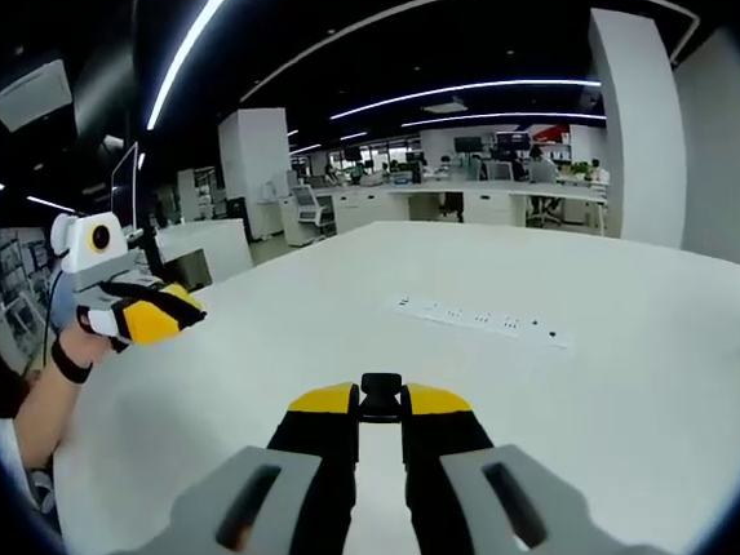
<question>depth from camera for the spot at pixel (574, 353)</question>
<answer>Approximately 24.5 cm.</answer>
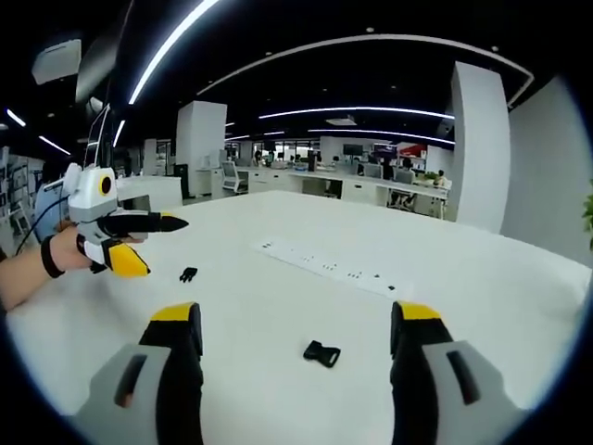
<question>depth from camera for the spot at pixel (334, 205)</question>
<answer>Approximately 75.2 cm.</answer>
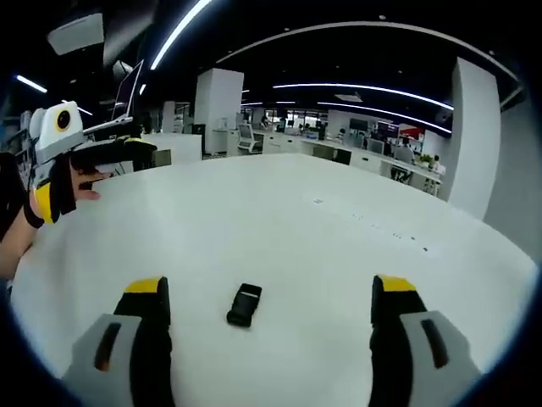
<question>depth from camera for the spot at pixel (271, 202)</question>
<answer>Approximately 33.7 cm.</answer>
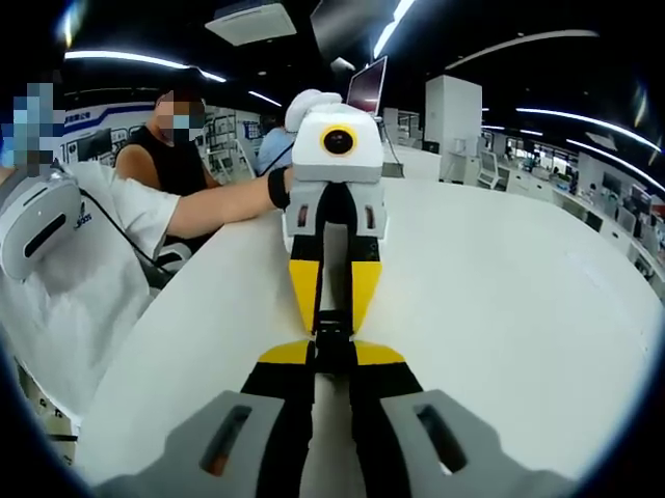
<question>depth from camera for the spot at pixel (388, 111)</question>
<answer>Approximately 499.7 cm.</answer>
